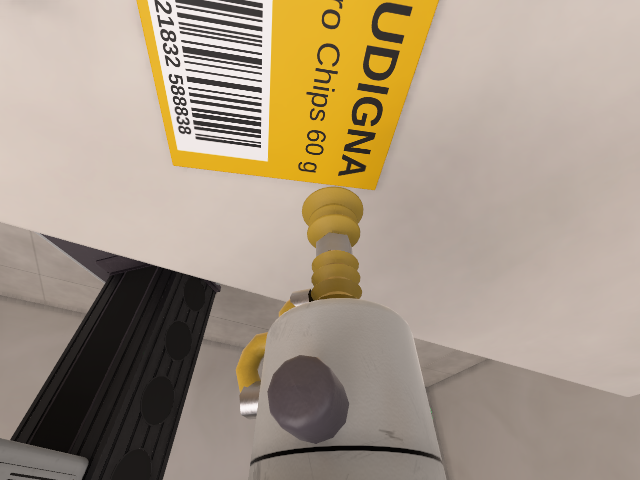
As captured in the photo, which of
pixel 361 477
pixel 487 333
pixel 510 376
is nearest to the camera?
pixel 361 477

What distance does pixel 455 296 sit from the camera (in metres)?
0.317

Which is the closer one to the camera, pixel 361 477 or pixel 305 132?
pixel 361 477

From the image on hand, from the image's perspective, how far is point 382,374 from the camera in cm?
6.0

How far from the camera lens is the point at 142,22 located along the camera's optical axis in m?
0.148

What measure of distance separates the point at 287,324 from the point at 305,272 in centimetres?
21.7

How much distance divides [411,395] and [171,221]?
232 millimetres

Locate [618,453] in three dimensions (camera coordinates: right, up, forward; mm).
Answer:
(1400, -1002, 1433)

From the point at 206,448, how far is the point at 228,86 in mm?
1925

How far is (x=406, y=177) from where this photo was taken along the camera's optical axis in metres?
0.214

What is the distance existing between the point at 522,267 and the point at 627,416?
190.1cm

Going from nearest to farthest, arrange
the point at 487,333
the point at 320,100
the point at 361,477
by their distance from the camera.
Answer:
the point at 361,477 → the point at 320,100 → the point at 487,333

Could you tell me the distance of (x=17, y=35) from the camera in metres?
0.154

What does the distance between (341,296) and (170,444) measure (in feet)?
3.110

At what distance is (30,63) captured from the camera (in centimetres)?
16.2

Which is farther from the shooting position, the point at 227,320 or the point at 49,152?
the point at 227,320

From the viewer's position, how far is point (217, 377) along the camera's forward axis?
183.7 cm

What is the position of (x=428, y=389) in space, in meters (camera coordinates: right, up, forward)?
(0.901, -1.241, 2.536)

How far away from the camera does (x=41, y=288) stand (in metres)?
1.555

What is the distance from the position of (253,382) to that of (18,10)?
8.08 inches

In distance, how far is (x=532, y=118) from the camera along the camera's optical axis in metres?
0.184

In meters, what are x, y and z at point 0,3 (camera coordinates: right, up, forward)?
(-0.151, 0.112, 0.144)

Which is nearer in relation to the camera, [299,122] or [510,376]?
[299,122]
